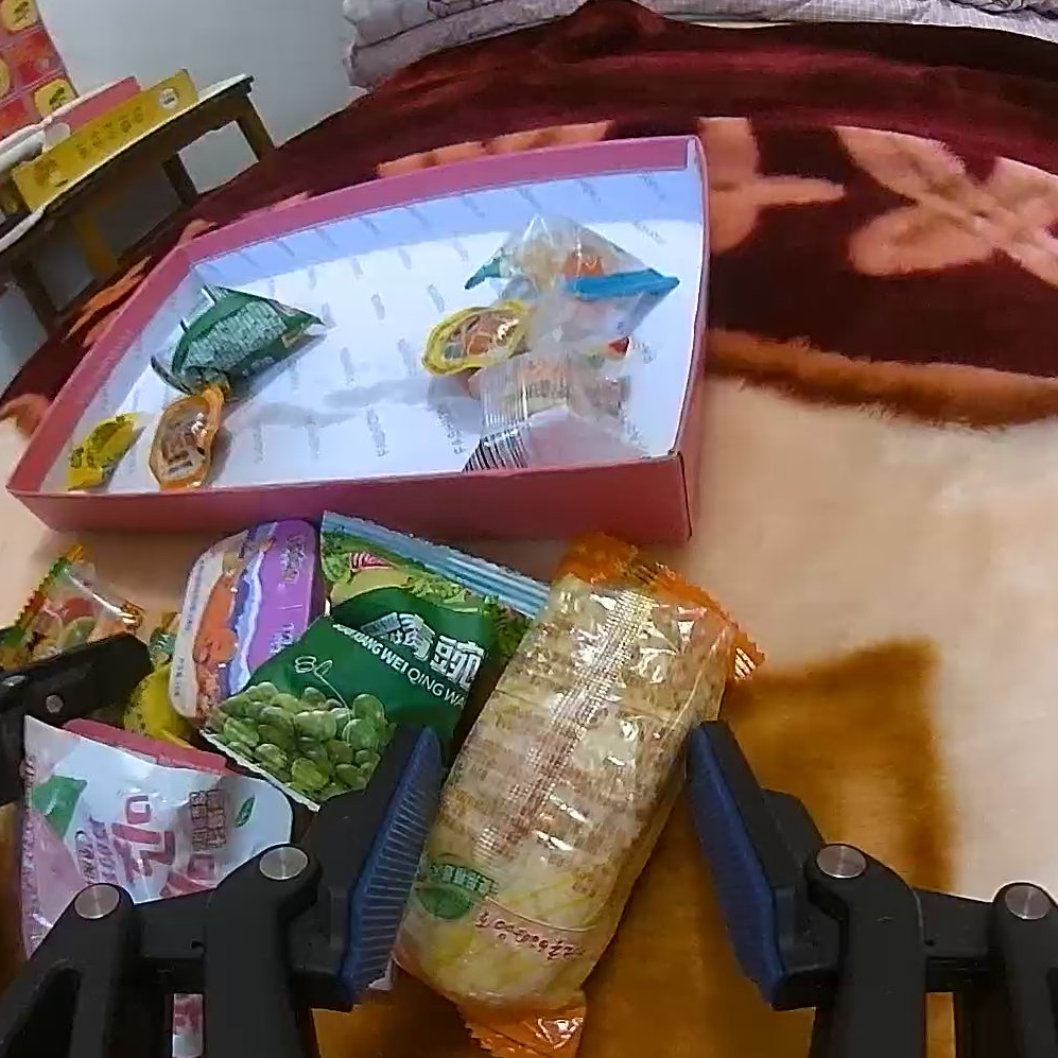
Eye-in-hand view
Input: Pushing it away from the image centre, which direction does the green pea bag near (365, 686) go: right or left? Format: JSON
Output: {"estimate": "left"}
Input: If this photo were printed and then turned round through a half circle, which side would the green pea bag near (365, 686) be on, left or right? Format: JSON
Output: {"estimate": "right"}
